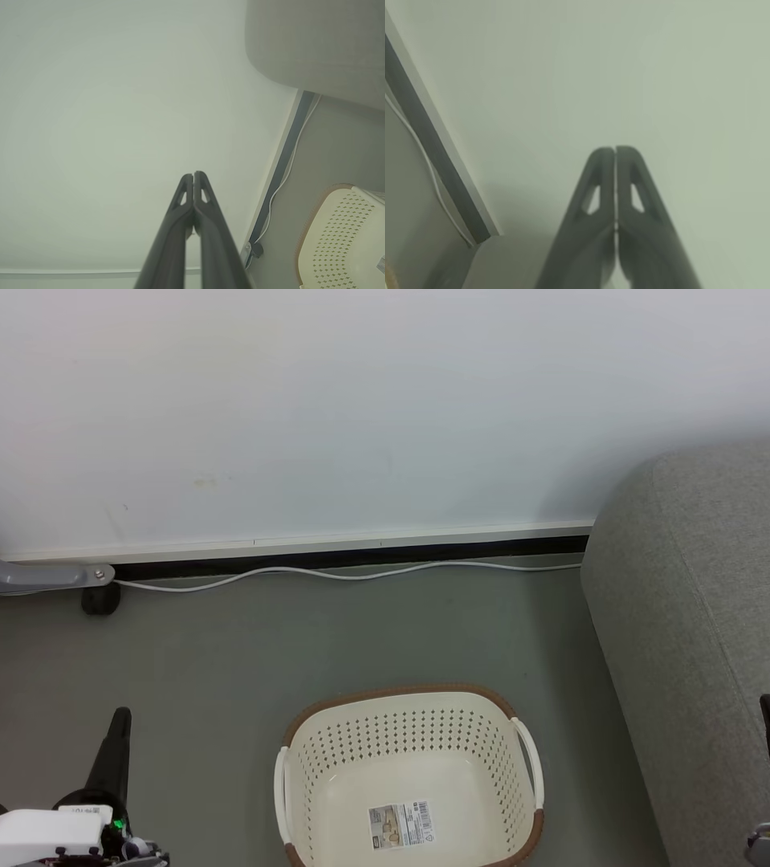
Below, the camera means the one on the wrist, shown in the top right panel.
Am I right that pixel (596, 29) is closer to the camera than pixel (707, 178), or not?
A) No
B) Yes
=> B
Of the two, pixel (684, 32) and pixel (448, 49), which one is farther back?
A) pixel (448, 49)
B) pixel (684, 32)
=> A
Camera-to-pixel (481, 261) range?
A) 782mm
B) 1358mm
=> A
How far into the scene is pixel (616, 110), counting from the camera?
A) 740mm
B) 421mm
=> A
how far pixel (616, 110) from pixel (707, 178)
A) 391mm
B) 235mm
=> B
